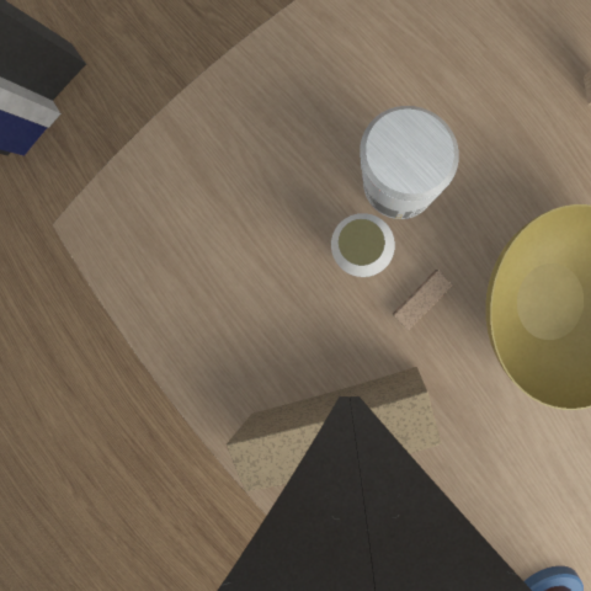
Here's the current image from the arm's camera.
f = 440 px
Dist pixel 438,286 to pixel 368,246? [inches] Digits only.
5.0

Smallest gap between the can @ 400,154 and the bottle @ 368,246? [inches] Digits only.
0.5

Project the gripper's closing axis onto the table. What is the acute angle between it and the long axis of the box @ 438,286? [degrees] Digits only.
46

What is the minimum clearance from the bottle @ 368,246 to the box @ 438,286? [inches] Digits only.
1.4

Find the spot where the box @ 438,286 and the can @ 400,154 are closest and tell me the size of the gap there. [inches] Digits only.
2.0

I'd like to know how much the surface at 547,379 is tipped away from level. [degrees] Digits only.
54

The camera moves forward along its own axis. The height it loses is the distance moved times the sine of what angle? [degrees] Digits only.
79

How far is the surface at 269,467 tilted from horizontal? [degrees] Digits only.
0

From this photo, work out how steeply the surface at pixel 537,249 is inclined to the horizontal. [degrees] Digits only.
39

